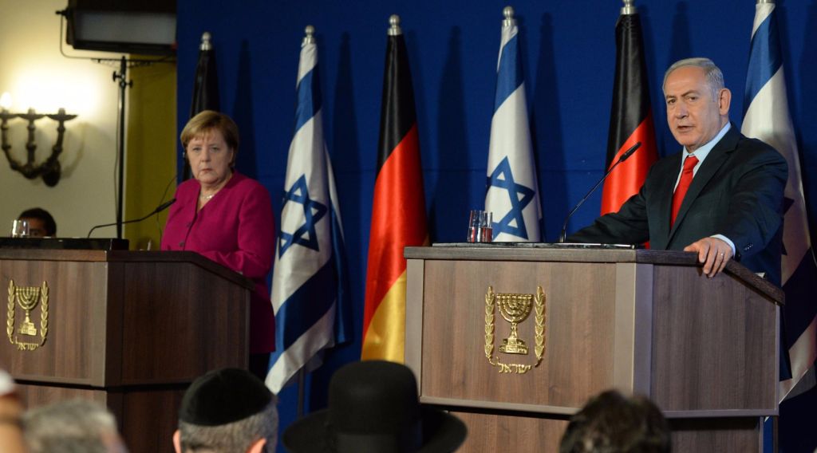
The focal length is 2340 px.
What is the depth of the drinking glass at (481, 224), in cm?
687.9
